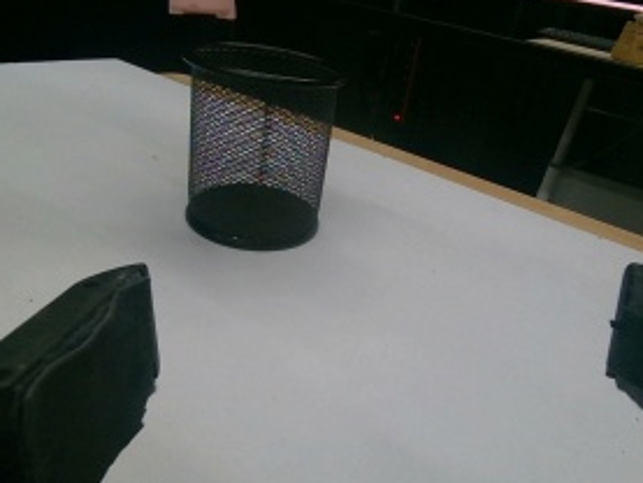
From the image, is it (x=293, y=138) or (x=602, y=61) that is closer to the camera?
(x=293, y=138)

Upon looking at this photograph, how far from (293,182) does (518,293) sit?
0.15m

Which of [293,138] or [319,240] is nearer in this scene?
[293,138]

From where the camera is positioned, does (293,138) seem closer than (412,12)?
Yes

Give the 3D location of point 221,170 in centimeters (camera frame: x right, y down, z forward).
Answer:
(-5.3, -3.8, 27.3)

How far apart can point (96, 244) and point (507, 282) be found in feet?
0.78

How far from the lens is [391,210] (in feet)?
1.22

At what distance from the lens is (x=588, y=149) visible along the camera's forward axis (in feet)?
5.14

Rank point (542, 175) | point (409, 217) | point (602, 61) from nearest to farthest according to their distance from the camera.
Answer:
1. point (409, 217)
2. point (602, 61)
3. point (542, 175)

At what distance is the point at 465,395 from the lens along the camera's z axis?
0.21 m

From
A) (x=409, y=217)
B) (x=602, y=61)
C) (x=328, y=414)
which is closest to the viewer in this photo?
(x=328, y=414)

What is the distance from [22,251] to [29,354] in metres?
0.23

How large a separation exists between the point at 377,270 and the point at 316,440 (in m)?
0.13

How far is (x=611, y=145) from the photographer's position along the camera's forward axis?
5.028 feet

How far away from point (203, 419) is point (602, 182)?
1674mm

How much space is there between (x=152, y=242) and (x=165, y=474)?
15.0cm

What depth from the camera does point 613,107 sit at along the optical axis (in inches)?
58.75

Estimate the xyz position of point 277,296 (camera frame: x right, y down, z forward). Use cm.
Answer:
(-2.2, 2.8, 25.6)

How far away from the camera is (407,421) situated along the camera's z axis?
0.19 m

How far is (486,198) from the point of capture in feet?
1.39

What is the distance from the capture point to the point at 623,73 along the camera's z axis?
3.234 ft

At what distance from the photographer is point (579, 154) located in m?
1.58

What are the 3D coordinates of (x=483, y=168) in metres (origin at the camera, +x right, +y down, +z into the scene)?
(0.572, -0.256, 1.752)
